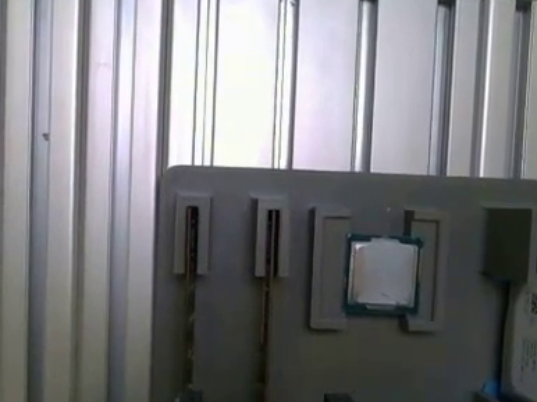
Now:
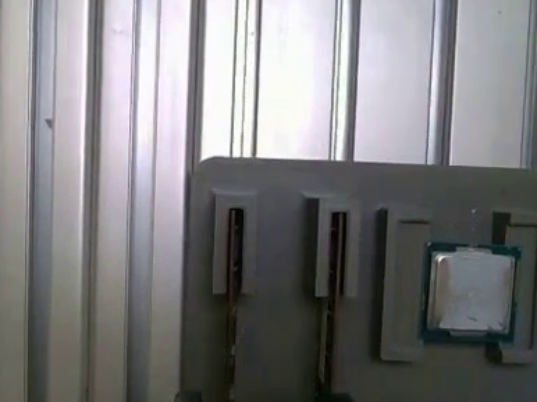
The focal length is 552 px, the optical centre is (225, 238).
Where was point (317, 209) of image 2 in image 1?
[257, 207]
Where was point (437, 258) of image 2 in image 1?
[355, 246]
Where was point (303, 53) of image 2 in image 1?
[251, 81]
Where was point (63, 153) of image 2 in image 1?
[56, 162]
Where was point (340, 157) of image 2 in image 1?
[281, 165]
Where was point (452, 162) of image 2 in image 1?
[372, 167]
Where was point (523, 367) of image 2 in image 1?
[427, 335]
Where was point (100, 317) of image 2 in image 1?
[87, 295]
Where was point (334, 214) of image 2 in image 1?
[269, 212]
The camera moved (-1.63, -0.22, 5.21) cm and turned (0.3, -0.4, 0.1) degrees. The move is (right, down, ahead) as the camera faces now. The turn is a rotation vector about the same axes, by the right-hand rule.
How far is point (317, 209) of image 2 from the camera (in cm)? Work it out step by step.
Same point in image 1: (257, 207)
Lens distortion: small
Corrected for the turn = (257, 207) rotated by (-0.3, 0.4, -0.1) degrees = (261, 210)
Shift in x = 261 − 317 = -56 px
Pixels from centre = 261 − 225 = 36 px
Depth = (focal length × move right − pixels from centre × move ahead) / shift = (552 × (-1.63) − 36 × 5.21) / (-56) = (-899.76 − 187.56) / (-56) = -1087.32 / (-56) = 19.4 cm
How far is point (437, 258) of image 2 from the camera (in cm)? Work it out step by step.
Same point in image 1: (355, 246)
Lens distortion: small
Corrected for the turn = (355, 246) rotated by (-0.3, 0.4, -0.1) degrees = (359, 249)
Shift in x = 359 − 437 = -78 px
Pixels from centre = 359 − 225 = 134 px
Depth = (focal length × move right − pixels from centre × move ahead) / shift = (552 × (-1.63) − 134 × 5.21) / (-78) = (-899.76 − 698.14) / (-78) = -1597.9 / (-78) = 20.5 cm
